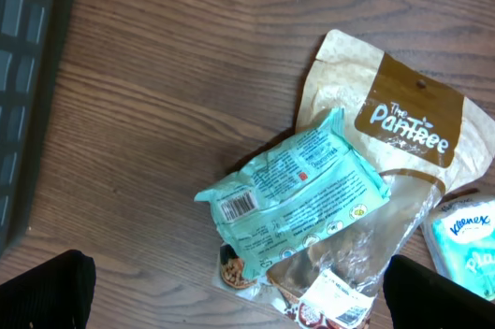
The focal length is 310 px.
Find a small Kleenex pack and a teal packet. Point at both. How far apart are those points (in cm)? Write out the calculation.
Small Kleenex pack: at (466, 225), depth ≈ 22.1 cm
Teal packet: at (308, 187), depth ≈ 21.4 cm
Difference in the image plane ≈ 12.2 cm
Depth difference = 22.1 − 21.4 = 0.7 cm
Total distance = √(difference in the image plane² + depth difference²) = √(12.2² + 0.7²) = 12.2 cm
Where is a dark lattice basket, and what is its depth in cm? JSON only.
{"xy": [1, 29], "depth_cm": 18.4}
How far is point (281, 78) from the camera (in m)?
0.248
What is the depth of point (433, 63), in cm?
23.4
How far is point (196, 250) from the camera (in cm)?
27.8
